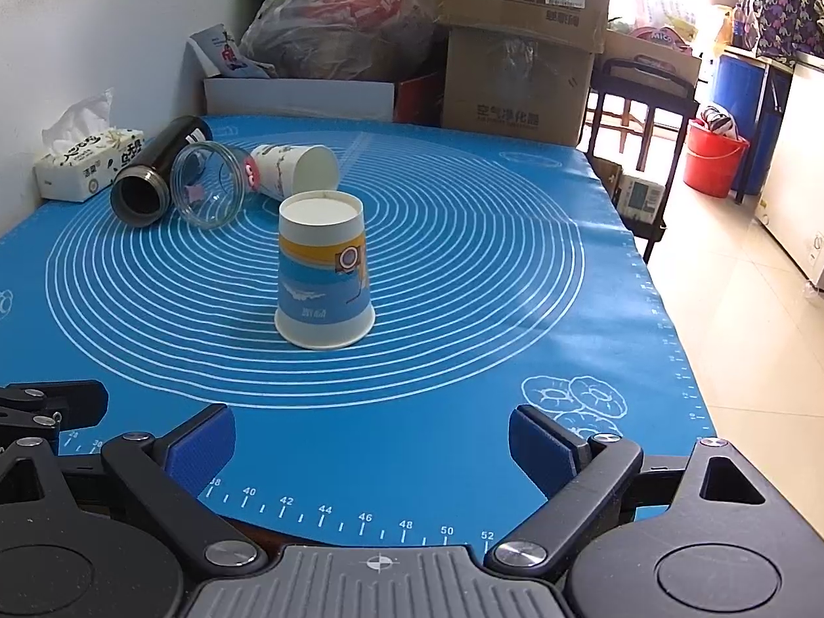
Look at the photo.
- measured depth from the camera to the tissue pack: 48.2 cm
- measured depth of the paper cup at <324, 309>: 30.6 cm
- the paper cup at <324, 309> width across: 5.6 cm
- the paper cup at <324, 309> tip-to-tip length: 10.3 cm
